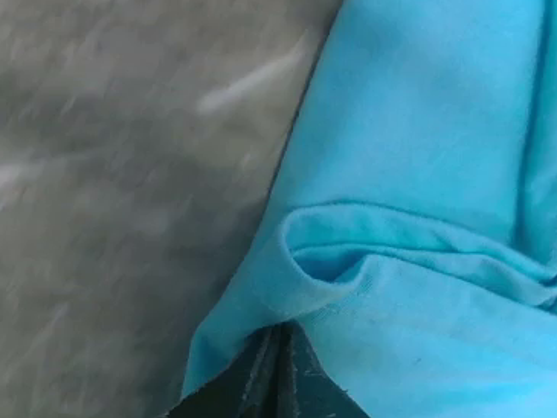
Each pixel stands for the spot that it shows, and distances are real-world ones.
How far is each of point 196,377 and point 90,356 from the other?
0.083ft

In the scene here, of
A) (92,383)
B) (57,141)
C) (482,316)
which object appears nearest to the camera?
(57,141)

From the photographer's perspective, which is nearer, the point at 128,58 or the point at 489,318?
the point at 128,58

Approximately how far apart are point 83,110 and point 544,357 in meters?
0.15

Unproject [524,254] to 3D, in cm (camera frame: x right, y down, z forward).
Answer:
(7.0, 1.3, 16.7)

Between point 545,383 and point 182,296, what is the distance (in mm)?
124

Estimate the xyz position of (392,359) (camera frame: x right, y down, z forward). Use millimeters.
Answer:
(31, 41, 160)

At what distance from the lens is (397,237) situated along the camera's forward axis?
148 mm

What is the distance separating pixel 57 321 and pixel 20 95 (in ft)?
0.16

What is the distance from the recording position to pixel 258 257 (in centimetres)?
13.6

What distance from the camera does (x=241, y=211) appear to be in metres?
0.14

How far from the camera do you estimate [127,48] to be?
11.6 cm

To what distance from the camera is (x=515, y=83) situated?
149mm

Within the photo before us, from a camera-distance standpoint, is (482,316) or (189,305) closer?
(189,305)

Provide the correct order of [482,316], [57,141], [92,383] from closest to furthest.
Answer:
[57,141], [92,383], [482,316]

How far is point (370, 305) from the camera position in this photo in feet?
0.49

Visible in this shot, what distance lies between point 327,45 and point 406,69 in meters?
0.02

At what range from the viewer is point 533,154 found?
0.16m

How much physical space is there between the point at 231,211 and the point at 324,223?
0.02 metres

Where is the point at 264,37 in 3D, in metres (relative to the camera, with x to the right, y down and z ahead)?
(-0.003, -0.035, 0.126)

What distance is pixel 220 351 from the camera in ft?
0.46

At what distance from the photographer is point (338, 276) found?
143mm
